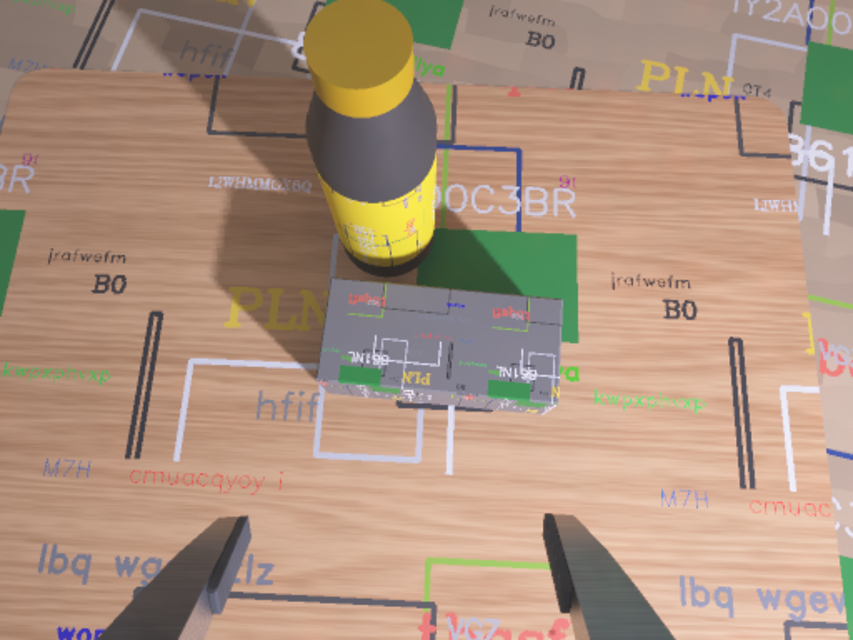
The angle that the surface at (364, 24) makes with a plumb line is 90 degrees.
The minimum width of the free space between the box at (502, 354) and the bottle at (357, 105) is 14 millimetres.
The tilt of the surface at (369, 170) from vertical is 19 degrees.
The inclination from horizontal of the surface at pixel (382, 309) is 0 degrees.
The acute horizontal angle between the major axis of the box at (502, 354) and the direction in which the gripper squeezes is 6 degrees.
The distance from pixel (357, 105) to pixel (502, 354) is 113 millimetres.
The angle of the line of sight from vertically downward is 15 degrees.
